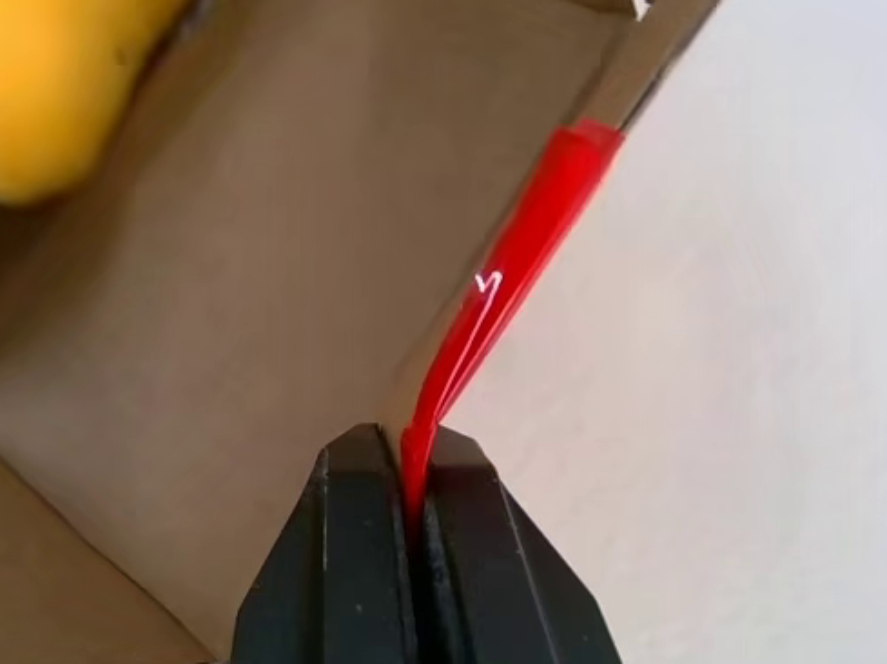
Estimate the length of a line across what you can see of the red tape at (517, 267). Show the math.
Physical size ≈ 4.0 cm
Edge pixels: (403, 481), (596, 122)
Size in the image = √((596 - 403)² + (481 - 122)²) = 408 px
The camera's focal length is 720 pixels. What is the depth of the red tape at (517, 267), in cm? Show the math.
Depth = focal length · physical size / size in the image = 720 · 4.0 / 408 = 7.1 cm
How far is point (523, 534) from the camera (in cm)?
6.8
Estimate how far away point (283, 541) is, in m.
0.07
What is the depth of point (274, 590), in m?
0.06
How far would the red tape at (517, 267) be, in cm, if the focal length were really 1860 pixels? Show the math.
Depth = focal length · physical size / size in the image = 1860 · 4.0 / 408 = 18.2 cm
